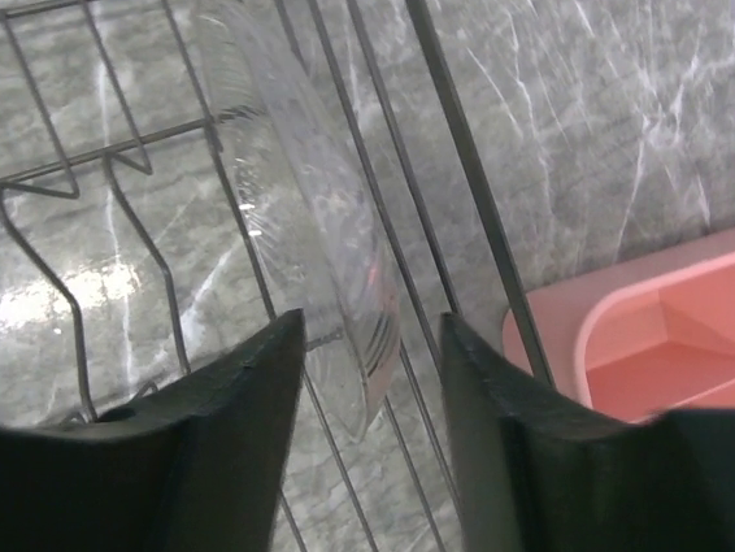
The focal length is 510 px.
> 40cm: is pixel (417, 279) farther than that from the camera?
Nope.
